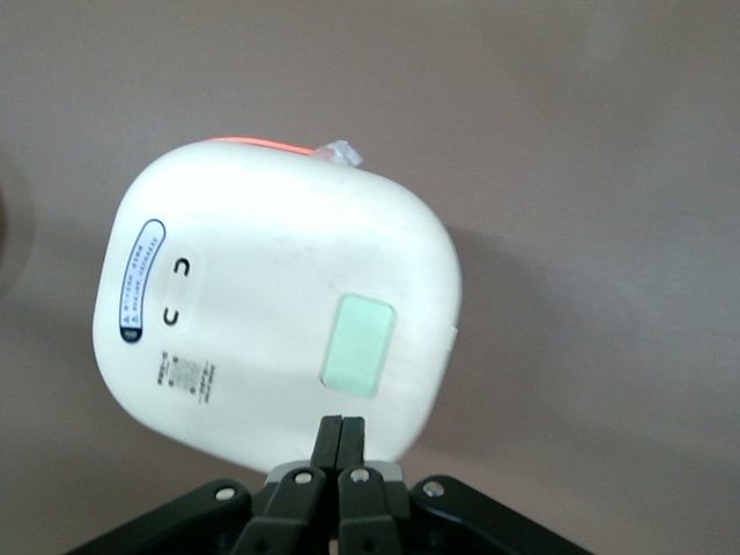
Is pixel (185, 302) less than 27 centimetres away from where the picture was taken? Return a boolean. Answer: True
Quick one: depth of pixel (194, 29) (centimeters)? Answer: About 41 centimetres
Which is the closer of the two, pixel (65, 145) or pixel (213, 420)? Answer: Pixel (213, 420)
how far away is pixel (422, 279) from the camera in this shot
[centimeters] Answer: About 20 centimetres
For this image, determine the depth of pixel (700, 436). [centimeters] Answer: About 34 centimetres
